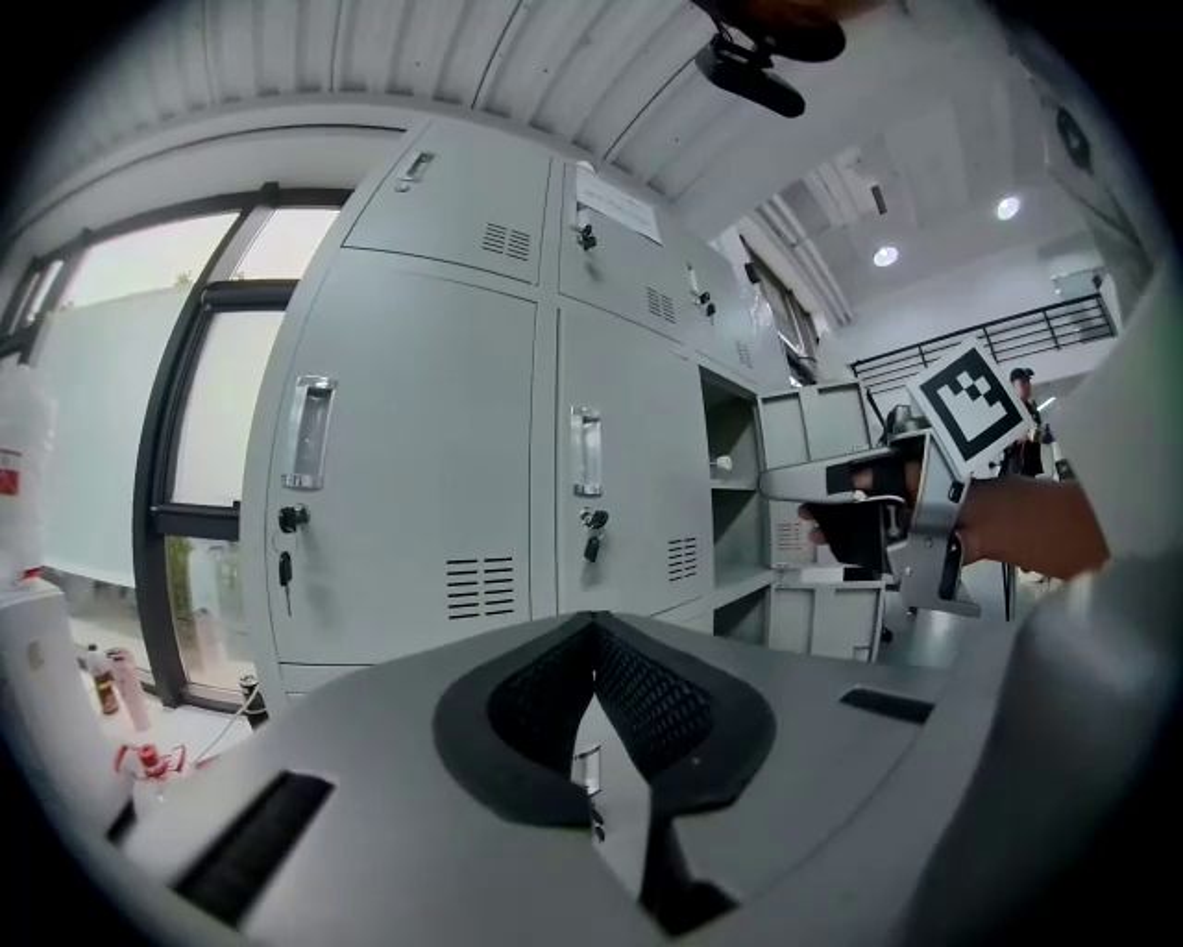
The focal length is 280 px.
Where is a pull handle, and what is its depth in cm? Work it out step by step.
Location: (585, 418)
Opposite edges: (586, 407), (586, 496)
Span in pixels = 496 - 407 = 89 px
True span ≈ 11.2 cm
Depth = focal length * true span / span in pixels = 280 * 11.2 / 89 = 35.2 cm
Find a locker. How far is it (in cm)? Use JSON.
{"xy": [631, 396], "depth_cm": 38.9}
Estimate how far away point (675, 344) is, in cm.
46.9
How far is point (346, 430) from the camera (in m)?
0.211
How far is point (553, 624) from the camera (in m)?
0.098
